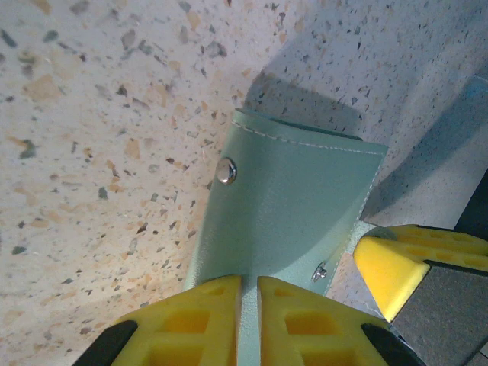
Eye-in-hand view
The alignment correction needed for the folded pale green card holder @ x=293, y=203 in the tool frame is 1.3 centimeters to the right and 2.7 centimeters up.
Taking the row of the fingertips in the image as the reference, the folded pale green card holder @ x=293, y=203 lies above it.
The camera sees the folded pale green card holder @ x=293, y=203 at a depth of 8.8 centimeters.
